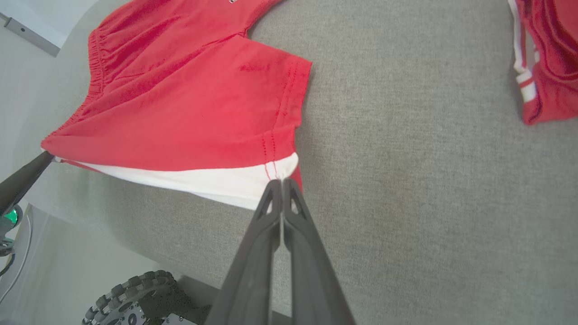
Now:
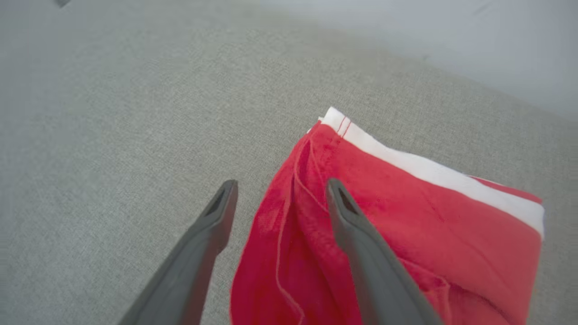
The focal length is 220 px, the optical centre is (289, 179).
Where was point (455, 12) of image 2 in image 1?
out of view
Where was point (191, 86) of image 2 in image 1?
hidden
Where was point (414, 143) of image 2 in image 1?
out of view
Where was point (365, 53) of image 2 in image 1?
out of view
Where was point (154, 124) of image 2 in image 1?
hidden
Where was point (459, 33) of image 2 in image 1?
out of view
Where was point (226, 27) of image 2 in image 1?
out of view
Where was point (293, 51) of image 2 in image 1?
out of view
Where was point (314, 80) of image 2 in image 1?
out of view
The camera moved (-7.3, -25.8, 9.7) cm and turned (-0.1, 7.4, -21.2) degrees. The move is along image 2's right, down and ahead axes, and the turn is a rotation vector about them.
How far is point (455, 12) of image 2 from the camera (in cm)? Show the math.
In image 1: out of view, so can't triangulate
Depth by eye ≈ 28.2 cm
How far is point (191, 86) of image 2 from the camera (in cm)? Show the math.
In image 1: hidden, so can't triangulate
Depth by eye ≈ 21.9 cm
